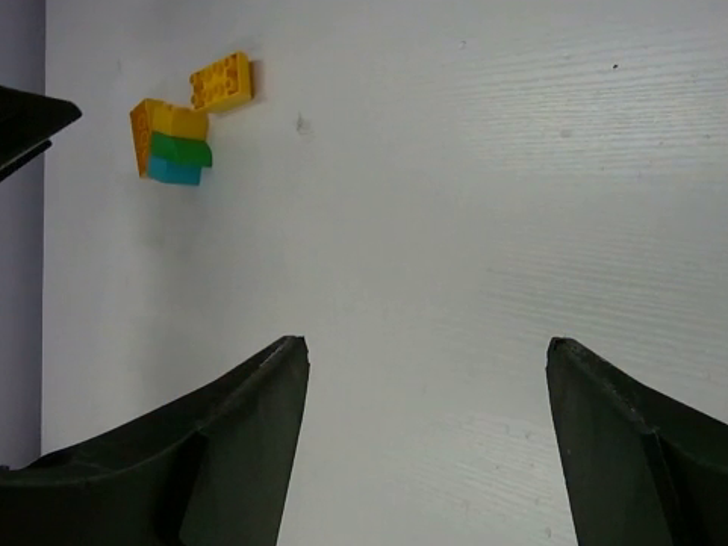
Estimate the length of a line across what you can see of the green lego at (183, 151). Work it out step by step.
Physical size ≈ 5.0 cm
Opposite edges: (149, 145), (210, 156)
Size in pixels = √((210 − 149)² + (156 − 145)²) = 62 px
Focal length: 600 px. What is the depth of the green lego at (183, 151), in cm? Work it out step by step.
Distance = focal length × physical size / size in pixels = 600 × 5.0 / 62 = 48.4 cm
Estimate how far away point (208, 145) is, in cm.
49.4
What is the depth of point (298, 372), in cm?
14.6
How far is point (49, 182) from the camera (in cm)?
71.1
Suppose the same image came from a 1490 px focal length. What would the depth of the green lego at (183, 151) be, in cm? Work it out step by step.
Distance = focal length × physical size / size in pixels = 1490 × 5.0 / 62 = 120.2 cm
